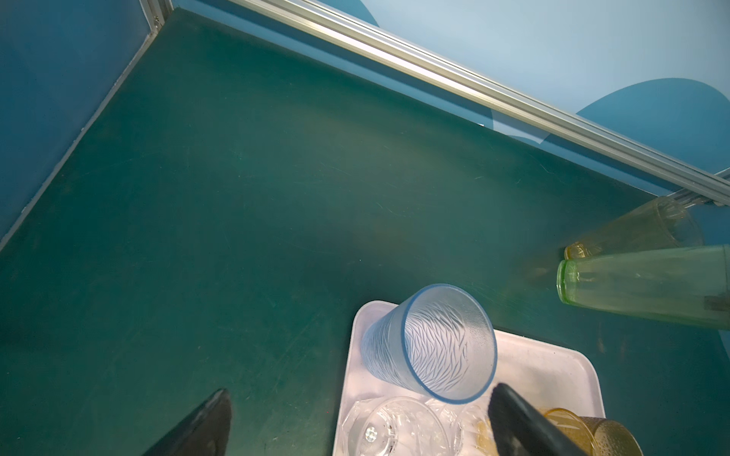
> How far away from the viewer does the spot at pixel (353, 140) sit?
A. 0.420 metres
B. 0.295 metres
A
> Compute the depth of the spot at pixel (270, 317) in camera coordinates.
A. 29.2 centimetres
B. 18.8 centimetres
A
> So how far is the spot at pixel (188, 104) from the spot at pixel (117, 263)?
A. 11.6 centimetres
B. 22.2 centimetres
B
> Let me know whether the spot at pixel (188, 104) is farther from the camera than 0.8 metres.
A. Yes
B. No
B
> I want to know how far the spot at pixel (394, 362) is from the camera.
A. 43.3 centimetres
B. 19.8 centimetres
B
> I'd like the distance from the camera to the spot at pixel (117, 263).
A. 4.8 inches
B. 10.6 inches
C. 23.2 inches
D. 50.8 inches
B
